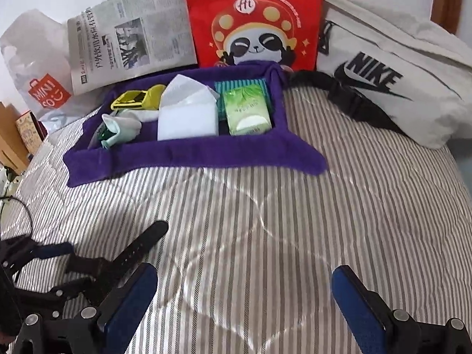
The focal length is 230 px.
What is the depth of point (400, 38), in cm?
21.9
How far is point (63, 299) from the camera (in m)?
0.167
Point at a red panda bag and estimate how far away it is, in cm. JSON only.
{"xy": [254, 11], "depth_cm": 28.4}
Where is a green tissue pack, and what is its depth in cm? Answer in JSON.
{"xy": [247, 114], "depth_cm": 27.9}
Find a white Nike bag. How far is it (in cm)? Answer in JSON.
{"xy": [405, 77], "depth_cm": 23.4}
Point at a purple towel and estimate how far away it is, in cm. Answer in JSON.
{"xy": [202, 158], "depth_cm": 27.8}
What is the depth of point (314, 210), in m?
0.243
